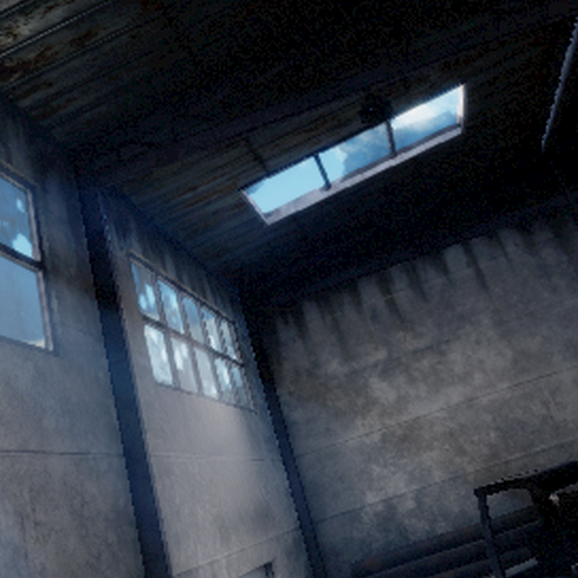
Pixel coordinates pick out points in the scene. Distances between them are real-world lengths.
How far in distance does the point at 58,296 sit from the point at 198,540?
3.87 meters

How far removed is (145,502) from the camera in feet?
25.4

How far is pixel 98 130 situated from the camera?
29.2 ft

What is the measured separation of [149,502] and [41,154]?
422cm

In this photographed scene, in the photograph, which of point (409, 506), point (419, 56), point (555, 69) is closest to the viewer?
point (419, 56)

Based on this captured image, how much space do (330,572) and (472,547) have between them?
3399 millimetres

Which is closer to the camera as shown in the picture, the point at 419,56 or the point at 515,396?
the point at 419,56

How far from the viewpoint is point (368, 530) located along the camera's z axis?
590 inches

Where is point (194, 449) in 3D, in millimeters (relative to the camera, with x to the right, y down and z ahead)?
(-1371, 2224, 10209)

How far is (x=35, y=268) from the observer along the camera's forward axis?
730 cm

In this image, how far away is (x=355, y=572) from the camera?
44.0 ft

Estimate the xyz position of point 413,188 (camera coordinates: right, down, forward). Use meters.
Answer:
(2.78, -2.35, 15.09)

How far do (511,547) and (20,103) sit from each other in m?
11.0

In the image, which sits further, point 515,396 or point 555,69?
point 515,396

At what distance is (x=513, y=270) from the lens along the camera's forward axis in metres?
15.5

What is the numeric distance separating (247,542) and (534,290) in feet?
27.4

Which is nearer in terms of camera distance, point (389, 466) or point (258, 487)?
point (258, 487)

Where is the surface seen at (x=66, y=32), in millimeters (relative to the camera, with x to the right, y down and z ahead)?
(-2431, -2825, 7105)

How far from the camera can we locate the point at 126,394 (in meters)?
8.09

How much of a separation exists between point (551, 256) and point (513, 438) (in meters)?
4.09

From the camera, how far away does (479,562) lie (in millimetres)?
12759

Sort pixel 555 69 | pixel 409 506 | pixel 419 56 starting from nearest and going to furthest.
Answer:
pixel 419 56 < pixel 555 69 < pixel 409 506

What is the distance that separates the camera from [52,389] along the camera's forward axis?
6.78 meters
